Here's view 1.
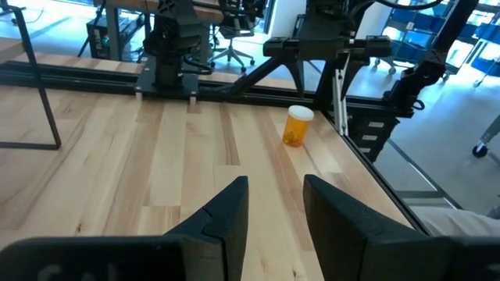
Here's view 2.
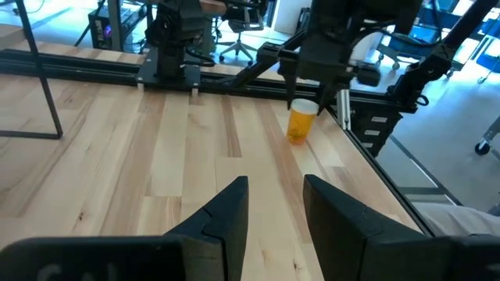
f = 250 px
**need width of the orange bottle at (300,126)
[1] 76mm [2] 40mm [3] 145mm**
[2] 40mm

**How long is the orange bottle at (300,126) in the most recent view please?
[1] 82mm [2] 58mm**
[1] 82mm

